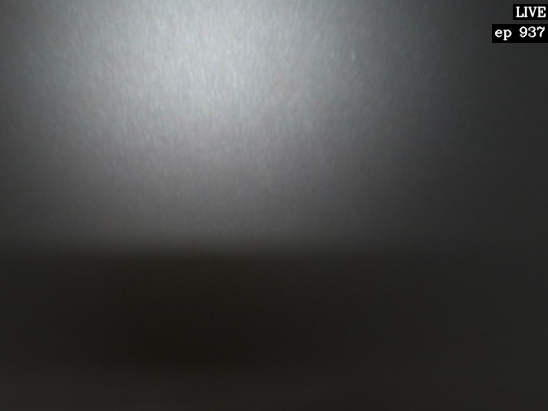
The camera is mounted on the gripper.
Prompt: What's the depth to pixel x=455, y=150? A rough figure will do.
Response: Its depth is about 7 inches.

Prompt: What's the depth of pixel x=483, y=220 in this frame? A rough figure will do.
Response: It's roughly 7 inches from the lens.

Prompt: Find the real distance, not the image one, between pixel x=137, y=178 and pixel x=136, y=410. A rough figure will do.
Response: 2 inches or so.

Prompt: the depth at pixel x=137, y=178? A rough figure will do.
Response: That's 6 inches.

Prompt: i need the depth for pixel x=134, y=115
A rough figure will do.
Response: Roughly 6 inches.

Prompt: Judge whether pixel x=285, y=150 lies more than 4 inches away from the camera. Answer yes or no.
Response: yes

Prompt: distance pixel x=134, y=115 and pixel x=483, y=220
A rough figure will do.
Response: About 3 inches apart.

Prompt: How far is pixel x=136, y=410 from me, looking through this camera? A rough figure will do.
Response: That's 7 inches.

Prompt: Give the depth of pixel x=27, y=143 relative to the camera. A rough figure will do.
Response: Pixel x=27, y=143 sits about 6 inches away.

